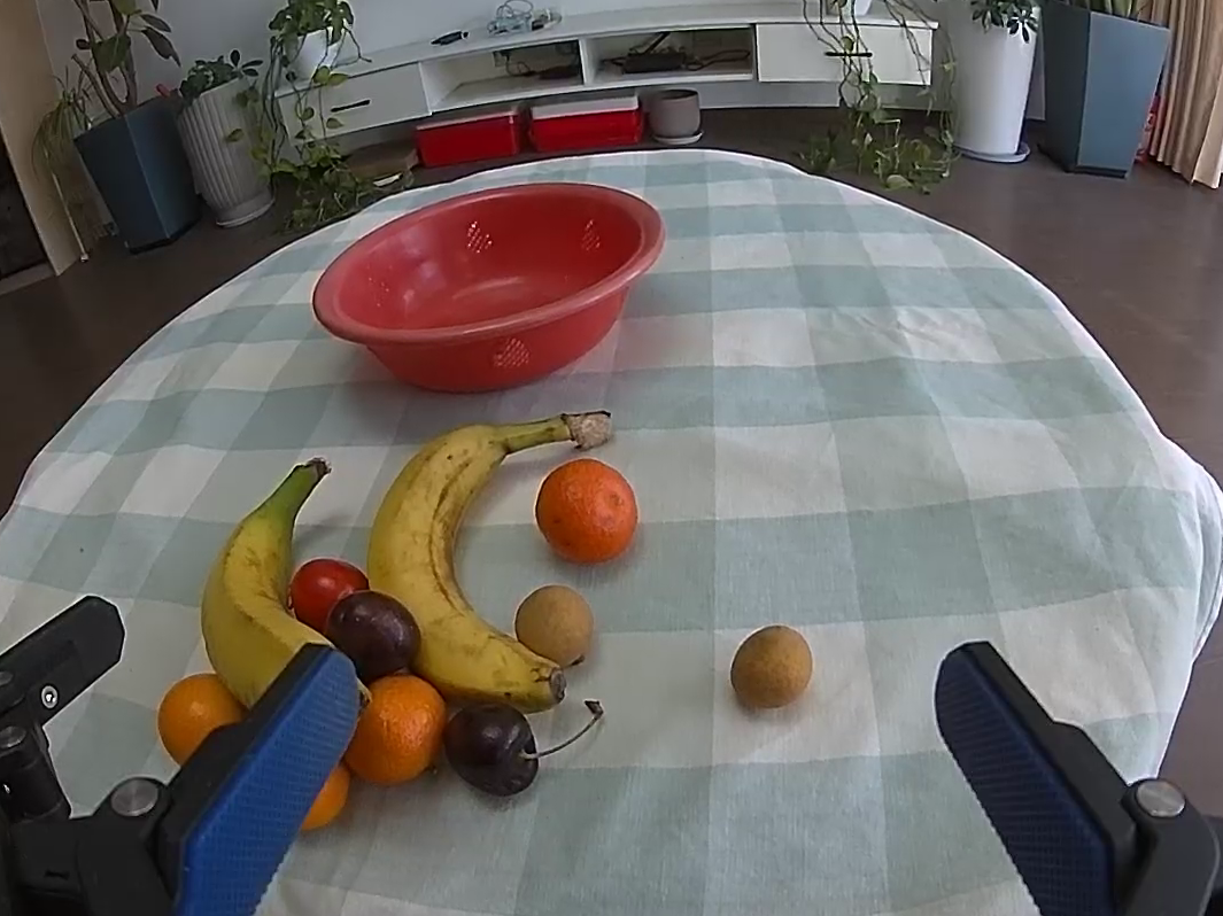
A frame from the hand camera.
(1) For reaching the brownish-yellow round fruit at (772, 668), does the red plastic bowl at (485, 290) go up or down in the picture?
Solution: down
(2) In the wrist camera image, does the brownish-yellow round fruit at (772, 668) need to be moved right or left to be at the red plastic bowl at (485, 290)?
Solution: left
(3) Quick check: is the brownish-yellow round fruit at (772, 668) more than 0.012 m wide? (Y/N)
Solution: Y.
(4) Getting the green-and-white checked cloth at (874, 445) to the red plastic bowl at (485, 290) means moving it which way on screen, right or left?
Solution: left
